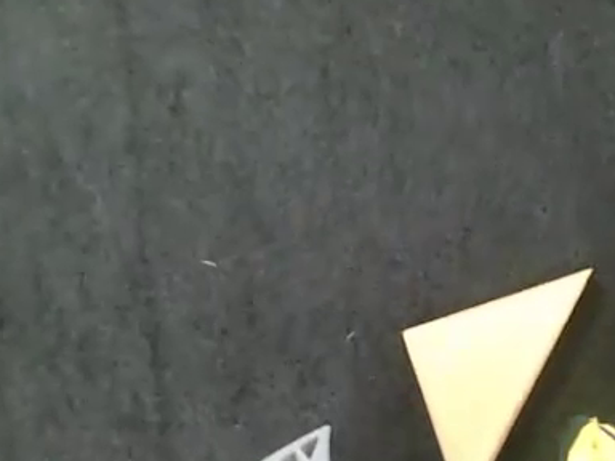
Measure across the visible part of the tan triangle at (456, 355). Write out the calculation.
Real size ~ 2.4 cm
Opposite edges: (407, 329), (529, 393)
Size in the image = sqrt((529 - 407)**2 + (393 - 329)**2) = 138 px
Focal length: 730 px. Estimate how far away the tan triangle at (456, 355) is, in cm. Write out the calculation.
Depth = focal length * real size / size in the image = 730 * 2.4 / 138 = 12.7 cm
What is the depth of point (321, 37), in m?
0.133
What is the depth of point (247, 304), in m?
0.136
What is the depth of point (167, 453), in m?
0.139
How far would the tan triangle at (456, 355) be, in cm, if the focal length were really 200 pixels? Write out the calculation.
Depth = focal length * real size / size in the image = 200 * 2.4 / 138 = 3.5 cm
